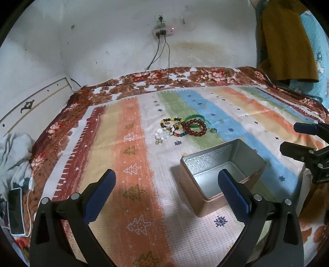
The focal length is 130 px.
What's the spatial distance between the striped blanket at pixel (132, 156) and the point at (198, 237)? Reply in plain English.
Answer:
Just about 248mm.
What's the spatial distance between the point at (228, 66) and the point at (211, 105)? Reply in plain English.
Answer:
Just about 947mm.
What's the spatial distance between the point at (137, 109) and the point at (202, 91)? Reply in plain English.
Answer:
Just about 411mm.
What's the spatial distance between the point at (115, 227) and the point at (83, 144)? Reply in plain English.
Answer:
Just about 321mm.
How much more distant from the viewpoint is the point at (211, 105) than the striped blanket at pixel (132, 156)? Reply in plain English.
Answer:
That's about 219mm.
